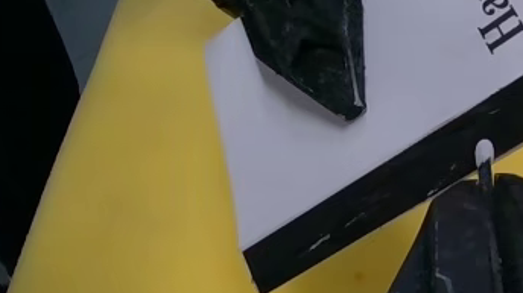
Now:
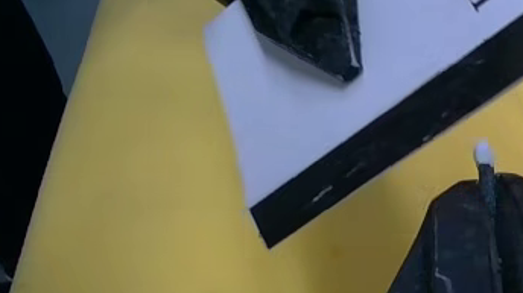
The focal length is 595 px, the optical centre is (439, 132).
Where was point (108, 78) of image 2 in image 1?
[108, 86]
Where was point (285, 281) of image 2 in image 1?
out of view
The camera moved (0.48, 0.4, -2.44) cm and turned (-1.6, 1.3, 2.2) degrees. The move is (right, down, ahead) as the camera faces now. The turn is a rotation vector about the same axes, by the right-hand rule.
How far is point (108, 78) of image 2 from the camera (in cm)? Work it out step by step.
Same point in image 1: (108, 86)
Lens distortion: small
Without the rotation = (108, 86) rotated by (1.6, -1.3, -2.2) degrees = (87, 82)
Disparity in x = 87 - 108 = -21 px
Pixels from centre = 87 - 439 = -352 px
Depth = (focal length * move right - pixels from centre * move ahead) / disparity = (595 * 0.48 - (-352) * (-2.44)) / (-21) = (285.6 - 858.88) / (-21) = -573.28 / (-21) = 27.3 cm
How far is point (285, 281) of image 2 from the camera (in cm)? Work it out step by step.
Same point in image 1: out of view, so can't triangulate
Estimated depth ~ 20.7 cm
